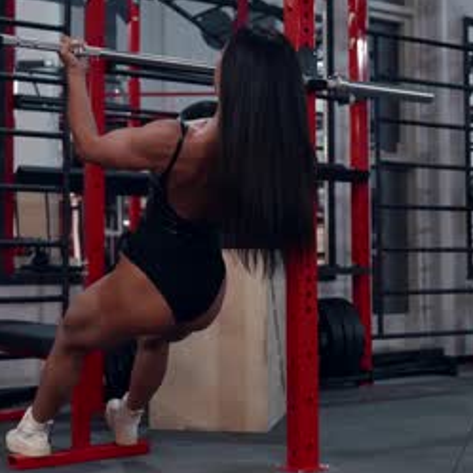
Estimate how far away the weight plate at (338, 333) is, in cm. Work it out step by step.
Edges: (339, 297), (343, 378)
Real span ≈ 41.1 cm
Apparent span = √((343 - 339)² + (378 - 297)²) = 81 px
Focal length ≈ 850 px
Distance = focal length × real span / apparent span = 850 × 41.1 / 81 = 431.3 cm
